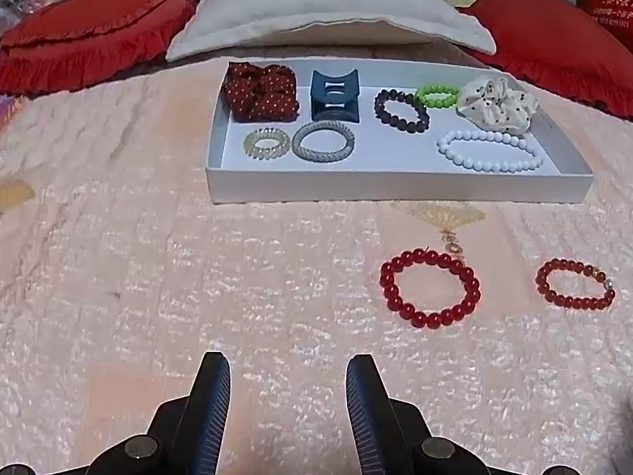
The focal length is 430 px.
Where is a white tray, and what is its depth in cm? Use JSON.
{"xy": [397, 182], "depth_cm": 31.6}
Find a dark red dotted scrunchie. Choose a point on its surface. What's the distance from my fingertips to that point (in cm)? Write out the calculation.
Where the fingertips would meet: pixel (284, 378), depth: about 13.1 cm
Dark red dotted scrunchie: pixel (261, 88), depth: about 41.1 cm
Forward = object depth - fingertip depth = 41.1 - 13.1 = 28.0 cm
Right of the fingertips: about -2.3 cm
Down from the fingertips: about -21.2 cm
Total distance = sqrt(forward^2 + right^2 + down^2) = sqrt(28.0^2 + (-2.3)^2 + (-21.2)^2) = 35.2 cm
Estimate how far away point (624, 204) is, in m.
0.328
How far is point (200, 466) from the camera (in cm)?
7.9
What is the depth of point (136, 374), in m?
0.236
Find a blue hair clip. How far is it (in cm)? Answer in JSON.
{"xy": [335, 95], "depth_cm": 40.0}
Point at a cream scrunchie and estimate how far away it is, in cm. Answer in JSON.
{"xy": [497, 102], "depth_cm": 40.6}
